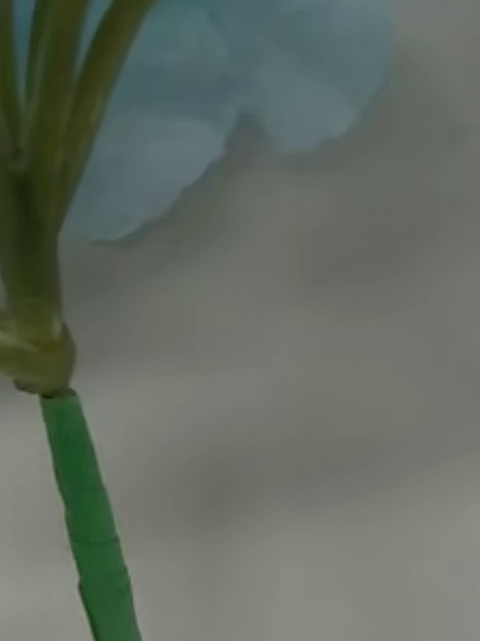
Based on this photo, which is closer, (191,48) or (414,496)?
(191,48)

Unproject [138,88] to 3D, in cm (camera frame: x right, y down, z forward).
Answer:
(-1.4, -3.3, 11.9)

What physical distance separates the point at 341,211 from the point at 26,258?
48 millimetres

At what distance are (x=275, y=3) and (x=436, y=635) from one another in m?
0.107

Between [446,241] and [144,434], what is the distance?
5.7 cm

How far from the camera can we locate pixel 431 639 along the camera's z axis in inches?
5.68

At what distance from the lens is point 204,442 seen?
134mm

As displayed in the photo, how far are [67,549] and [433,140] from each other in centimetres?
8.6

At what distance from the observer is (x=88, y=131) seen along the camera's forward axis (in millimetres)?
119

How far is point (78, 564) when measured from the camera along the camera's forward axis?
0.135 metres

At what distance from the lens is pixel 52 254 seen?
0.406 ft

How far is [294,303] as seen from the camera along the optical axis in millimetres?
132

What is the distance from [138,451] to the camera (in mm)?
133

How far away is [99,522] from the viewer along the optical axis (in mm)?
134

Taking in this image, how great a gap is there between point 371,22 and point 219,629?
0.327 ft

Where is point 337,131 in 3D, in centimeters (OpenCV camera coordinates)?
(1.5, -2.9, 12.8)

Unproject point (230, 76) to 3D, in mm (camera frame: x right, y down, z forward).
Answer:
(-1, -36, 122)

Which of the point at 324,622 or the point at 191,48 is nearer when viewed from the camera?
the point at 191,48

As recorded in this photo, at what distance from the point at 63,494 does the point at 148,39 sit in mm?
70

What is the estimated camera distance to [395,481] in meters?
0.139
